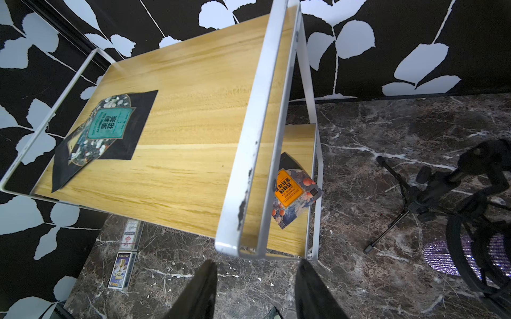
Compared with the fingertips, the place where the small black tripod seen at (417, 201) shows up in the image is higher.
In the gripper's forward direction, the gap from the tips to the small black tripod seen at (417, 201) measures 16.7 cm.
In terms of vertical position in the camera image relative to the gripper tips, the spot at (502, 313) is further down.
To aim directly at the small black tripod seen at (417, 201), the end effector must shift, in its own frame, down.
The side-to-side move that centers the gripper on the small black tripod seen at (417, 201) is 25.8 cm right.
